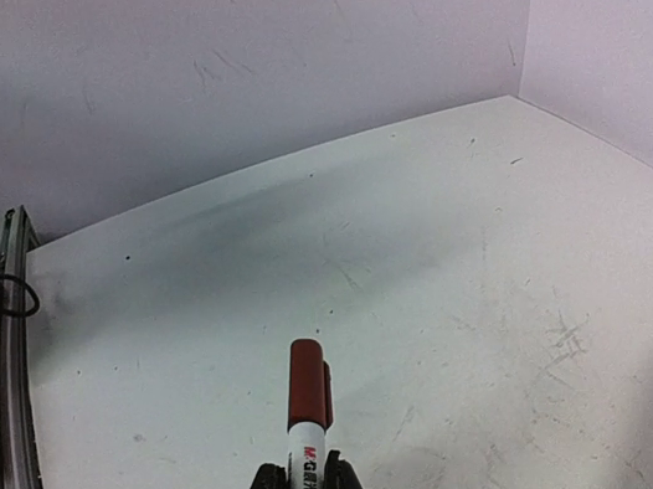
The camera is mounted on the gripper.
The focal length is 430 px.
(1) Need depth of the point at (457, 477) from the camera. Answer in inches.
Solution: 7.7 inches
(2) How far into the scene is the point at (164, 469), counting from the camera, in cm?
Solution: 20.2 centimetres
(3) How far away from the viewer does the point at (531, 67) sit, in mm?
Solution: 627 millimetres
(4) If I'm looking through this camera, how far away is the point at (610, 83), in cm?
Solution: 51.0 centimetres
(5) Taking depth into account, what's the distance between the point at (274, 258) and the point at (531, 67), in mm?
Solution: 576 millimetres
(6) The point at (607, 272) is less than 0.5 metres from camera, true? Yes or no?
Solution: yes
